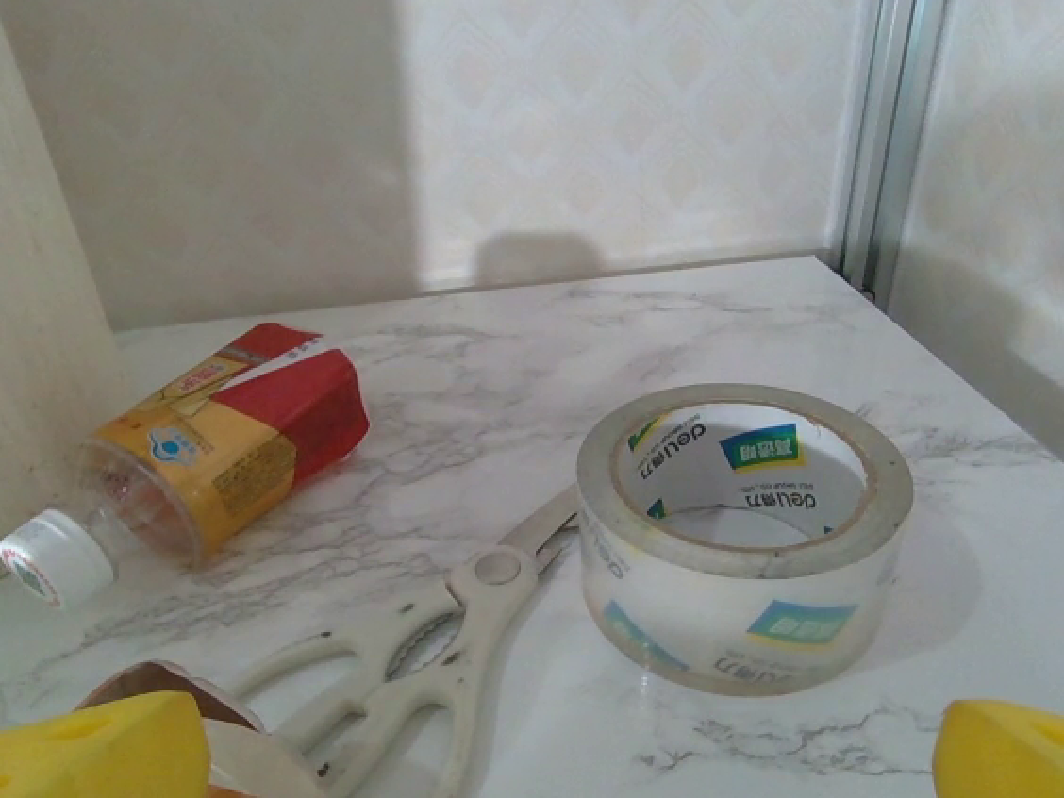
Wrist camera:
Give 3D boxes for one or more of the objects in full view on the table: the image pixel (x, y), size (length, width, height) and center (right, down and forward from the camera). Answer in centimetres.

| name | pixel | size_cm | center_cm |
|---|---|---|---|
| clear tape roll | [791, 614] | [9.7, 9.2, 4.8] | [6.6, 4.2, 23.8] |

